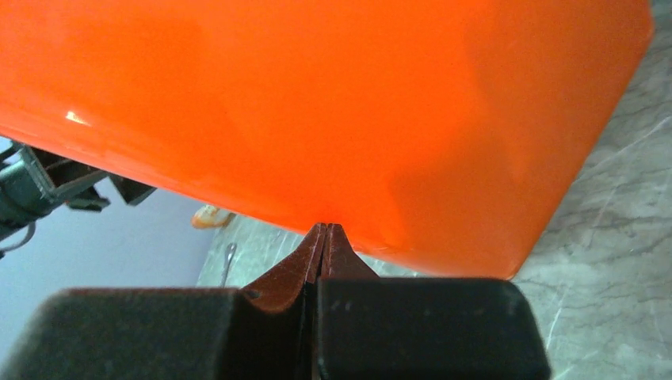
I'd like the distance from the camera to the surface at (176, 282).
28.7 in
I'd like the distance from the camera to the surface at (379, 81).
5.5 in
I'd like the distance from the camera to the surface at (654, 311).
6.8 in
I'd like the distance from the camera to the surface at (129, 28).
4.2 in
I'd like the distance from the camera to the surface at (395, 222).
6.4 in
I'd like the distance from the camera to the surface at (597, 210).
8.2 in
